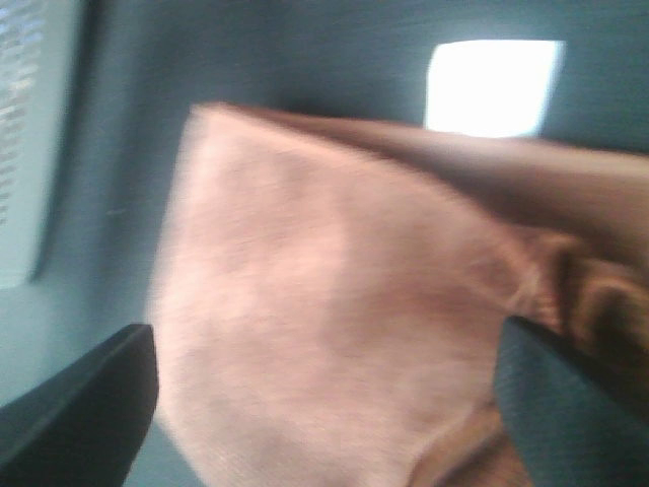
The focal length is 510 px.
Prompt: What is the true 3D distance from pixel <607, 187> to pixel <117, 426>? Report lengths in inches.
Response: About 4.7 inches.

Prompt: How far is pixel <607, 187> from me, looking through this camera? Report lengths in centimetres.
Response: About 12.2 centimetres.

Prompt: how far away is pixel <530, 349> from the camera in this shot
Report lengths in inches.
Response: About 4.1 inches.

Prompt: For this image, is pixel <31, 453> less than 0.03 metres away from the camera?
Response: No.

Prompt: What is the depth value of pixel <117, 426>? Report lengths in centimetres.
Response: About 9.8 centimetres.

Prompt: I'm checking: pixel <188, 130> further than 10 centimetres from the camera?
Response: Yes.

